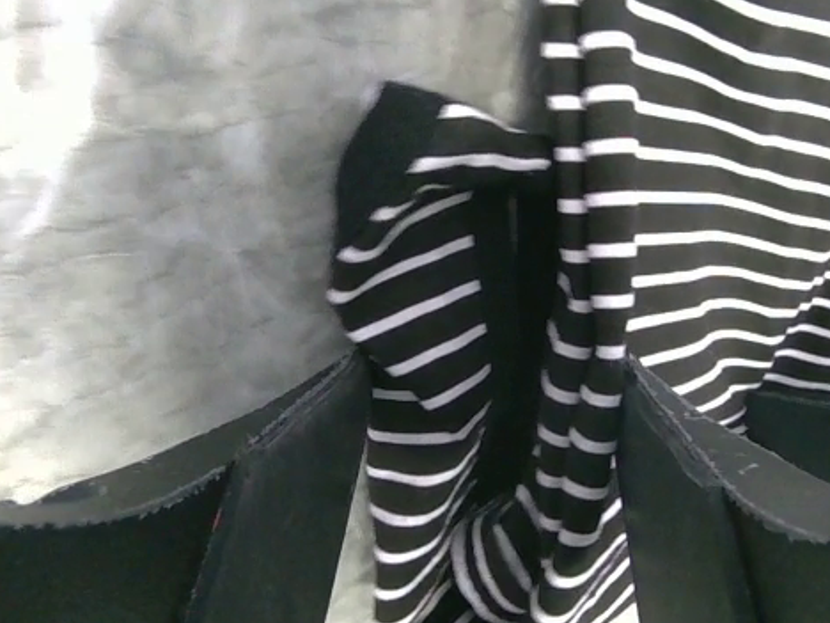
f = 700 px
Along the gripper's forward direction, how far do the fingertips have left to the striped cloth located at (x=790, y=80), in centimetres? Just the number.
7.1
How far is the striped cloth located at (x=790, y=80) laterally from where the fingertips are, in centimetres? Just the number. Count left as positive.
-7.5
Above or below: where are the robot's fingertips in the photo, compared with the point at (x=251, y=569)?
above
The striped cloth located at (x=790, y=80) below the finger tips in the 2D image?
no
